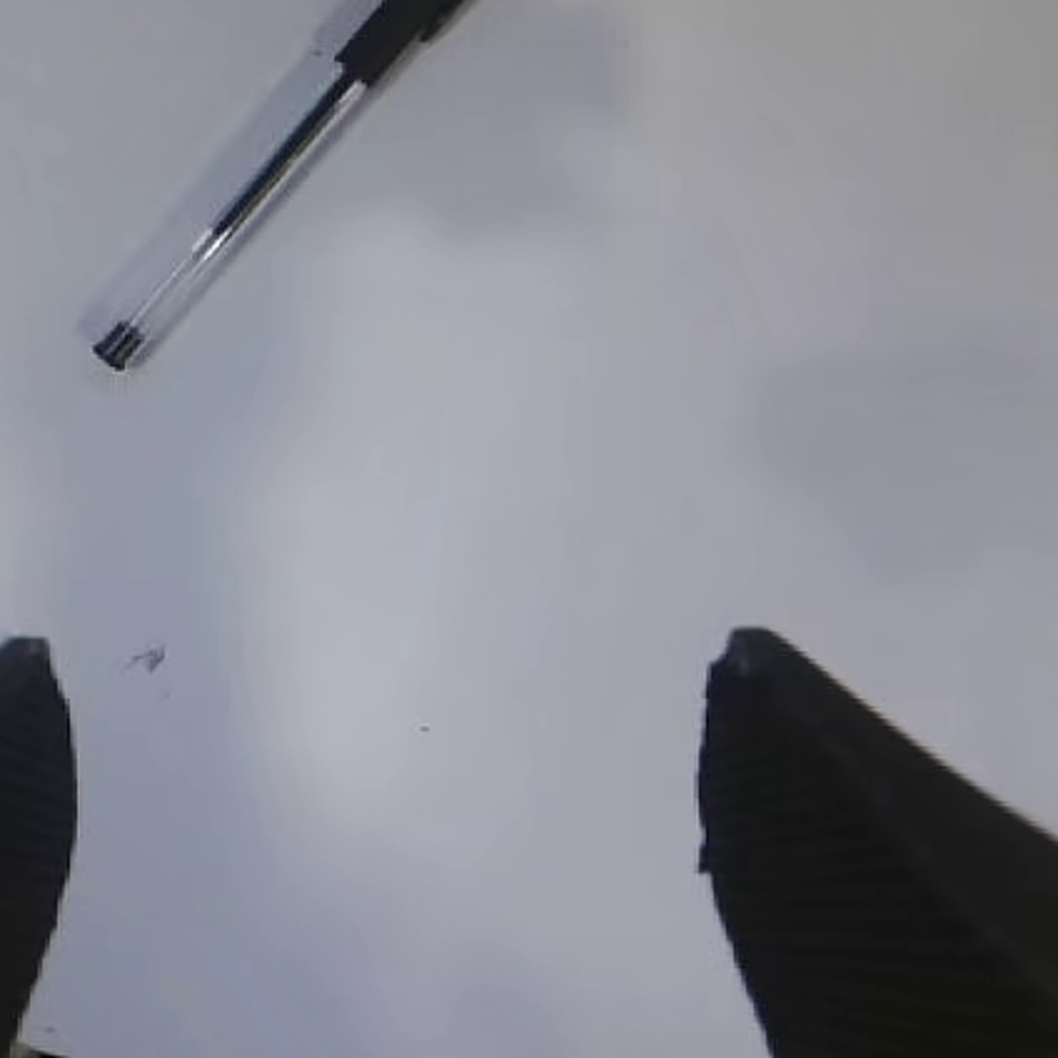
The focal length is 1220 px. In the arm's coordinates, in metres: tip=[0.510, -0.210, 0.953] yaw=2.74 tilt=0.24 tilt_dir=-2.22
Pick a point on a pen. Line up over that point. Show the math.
Pen: at (407, 21)
Spot straight below the gripper: (327, 388)
Gap right in the picture ≈ 0.017 m
Gap up in the picture ≈ 0.079 m
Picture right, in the arm's axes = (cos(yaw), sin(yaw)) = (cos(2.74), sin(2.74)) = (-0.920, 0.391)
Picture up, in the arm's axes = (-sin(yaw), cos(yaw)) = (-0.391, -0.920)
Move = gap right × picture right + gap up × picture up = 0.017 × (-0.920, 0.391) + 0.079 × (-0.391, -0.920) = (-0.047, -0.066) m
New position = tip + move = (0.510, -0.210) + (-0.047, -0.066) = (0.463, -0.276) m
Length of the move = √((-0.047)² + (-0.066)²) = 0.081 m
Already lined up (within 0.02 m)? 0.081 ≥ 0.02, so no
